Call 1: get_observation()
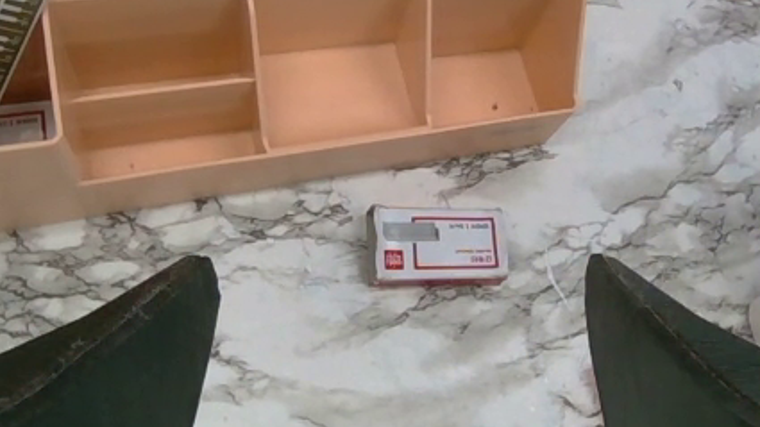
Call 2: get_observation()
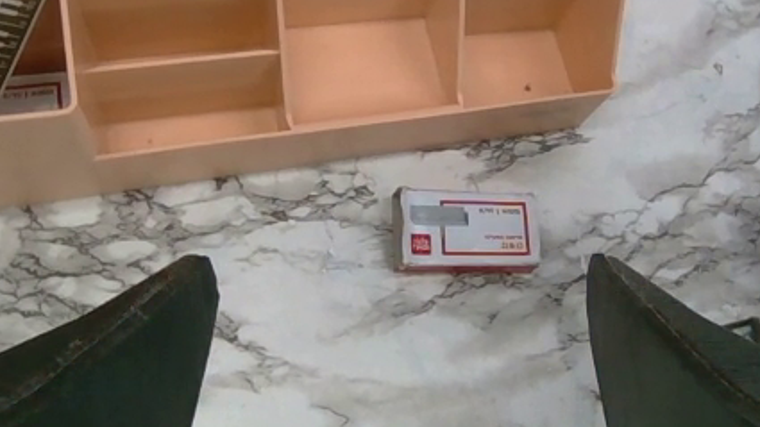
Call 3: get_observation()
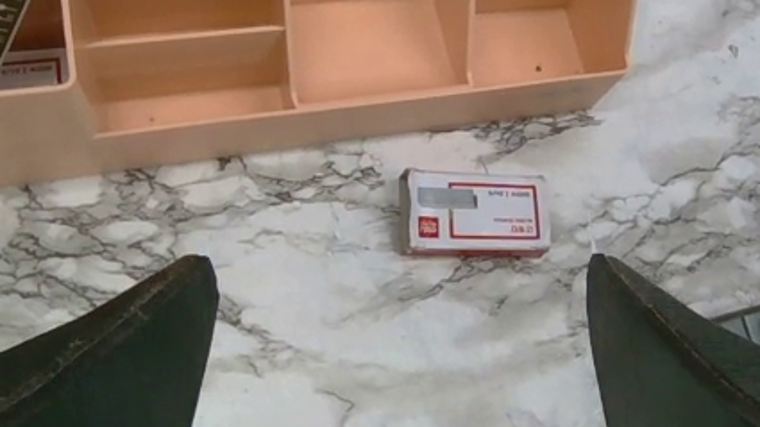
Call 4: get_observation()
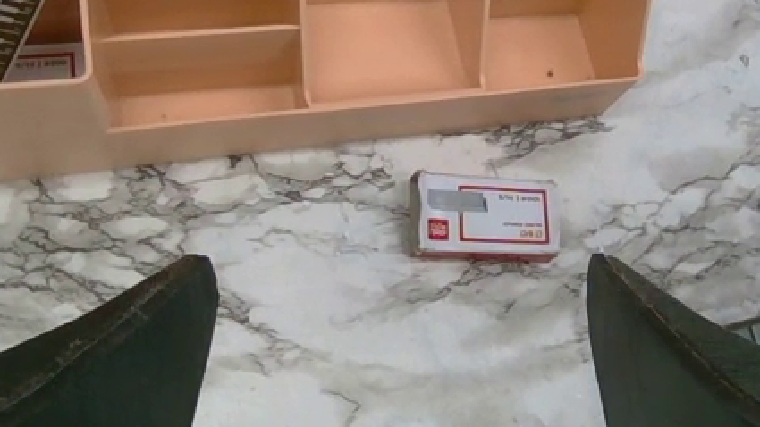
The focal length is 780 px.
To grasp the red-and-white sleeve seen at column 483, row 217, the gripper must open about thirty-eight millimetres.
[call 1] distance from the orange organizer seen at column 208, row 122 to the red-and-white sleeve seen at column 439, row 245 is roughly one hundred twenty-six millimetres
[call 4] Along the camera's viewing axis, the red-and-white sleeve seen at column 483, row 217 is three hundred fifty-eight millimetres out.
